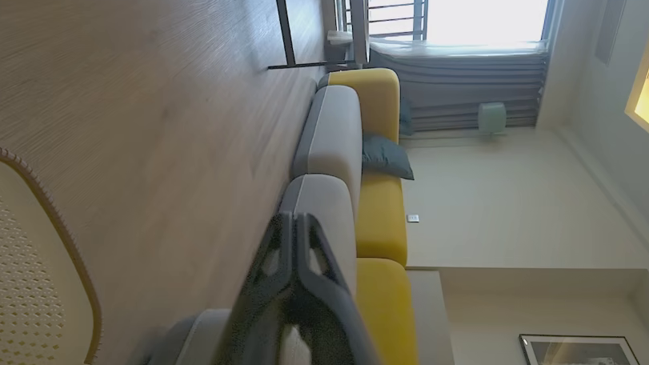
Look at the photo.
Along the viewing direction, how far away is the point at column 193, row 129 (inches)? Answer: Approximately 41.7 inches.
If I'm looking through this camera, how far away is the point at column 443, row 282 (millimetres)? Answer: Approximately 2748 millimetres.
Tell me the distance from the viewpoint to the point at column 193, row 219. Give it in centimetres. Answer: Approximately 104.3 centimetres.
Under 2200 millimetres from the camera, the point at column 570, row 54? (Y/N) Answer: N.
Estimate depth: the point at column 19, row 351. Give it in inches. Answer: Approximately 17.8 inches.
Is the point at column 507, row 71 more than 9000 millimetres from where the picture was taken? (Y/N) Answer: N.
